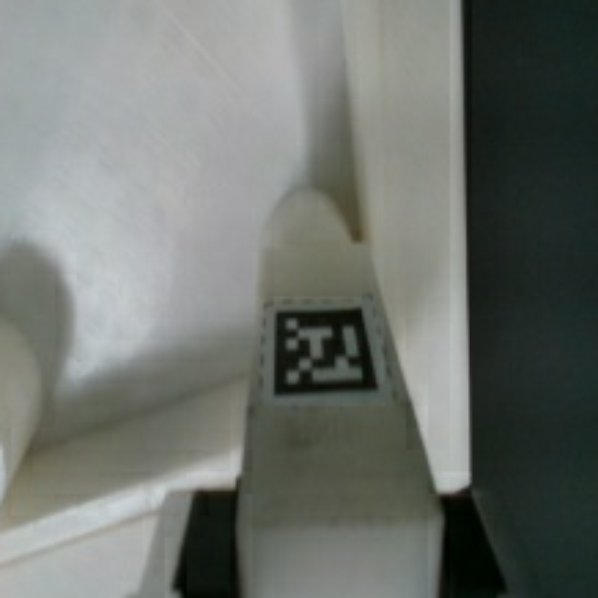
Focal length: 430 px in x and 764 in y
- Let me know the depth of the point at (100, 558).
- 0.149 m.
- Which one's nearer, the point at (34, 144) or the point at (541, 336)?
- The point at (34, 144).
- Between the point at (267, 541) and the point at (15, 182), which is at greater depth?
- The point at (15, 182).
- How far does the camera sit from the point at (368, 382)?
- 0.077 m.
- Give me the depth of the point at (240, 294).
- 0.156 m.
- how far the point at (368, 382) from the point at (15, 182)
- 0.128 m.
